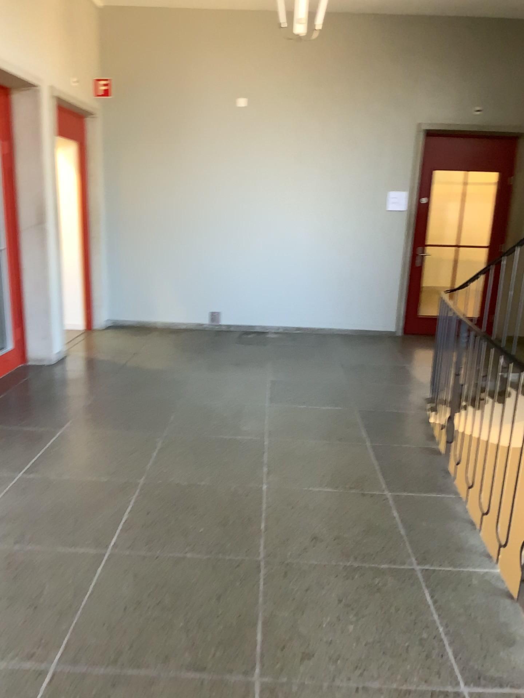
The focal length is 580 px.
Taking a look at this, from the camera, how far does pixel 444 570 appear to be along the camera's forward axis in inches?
99.3

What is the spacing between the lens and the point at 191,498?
9.94 feet

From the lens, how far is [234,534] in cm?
273

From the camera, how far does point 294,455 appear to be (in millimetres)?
3598

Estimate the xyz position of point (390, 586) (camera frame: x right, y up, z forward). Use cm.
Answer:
(53, -101, 240)

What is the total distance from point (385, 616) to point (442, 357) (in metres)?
1.75

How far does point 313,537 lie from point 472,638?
82 cm

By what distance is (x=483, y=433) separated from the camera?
3.14 meters

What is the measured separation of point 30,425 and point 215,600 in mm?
2130

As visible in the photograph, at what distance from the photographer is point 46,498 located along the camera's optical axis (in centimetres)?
296

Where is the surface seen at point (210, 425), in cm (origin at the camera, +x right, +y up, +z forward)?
(-35, -58, 401)

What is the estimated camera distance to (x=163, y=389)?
468cm

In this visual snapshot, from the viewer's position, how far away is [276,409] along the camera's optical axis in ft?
14.3

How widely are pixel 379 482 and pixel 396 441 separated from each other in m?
0.63

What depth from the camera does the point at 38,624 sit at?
2.11 m

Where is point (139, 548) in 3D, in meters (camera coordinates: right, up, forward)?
(-0.54, -0.92, 2.59)

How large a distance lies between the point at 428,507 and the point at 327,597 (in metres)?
0.95

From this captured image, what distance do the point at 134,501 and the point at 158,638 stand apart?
978 mm
